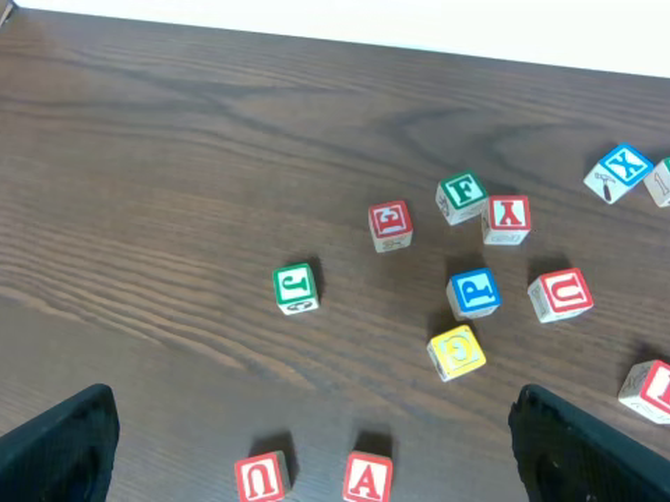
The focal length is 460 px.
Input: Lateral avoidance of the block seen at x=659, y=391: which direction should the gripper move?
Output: Left.
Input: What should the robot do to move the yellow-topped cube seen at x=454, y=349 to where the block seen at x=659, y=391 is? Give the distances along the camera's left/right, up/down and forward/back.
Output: Right 128 millimetres, down 22 millimetres, back 28 millimetres.
